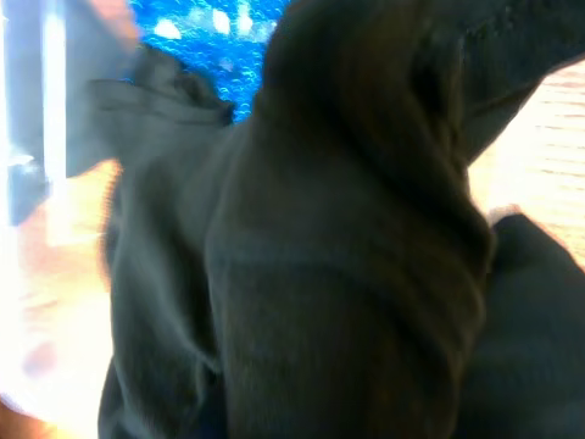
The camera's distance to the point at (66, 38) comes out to 24.8cm.
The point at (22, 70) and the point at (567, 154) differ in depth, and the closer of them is the point at (22, 70).
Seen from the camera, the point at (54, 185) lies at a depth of 25.6cm.
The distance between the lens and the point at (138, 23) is 27.6cm.
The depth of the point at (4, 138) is 22.5cm.
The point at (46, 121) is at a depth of 24.5cm.
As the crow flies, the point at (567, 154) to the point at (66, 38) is 34.1cm.
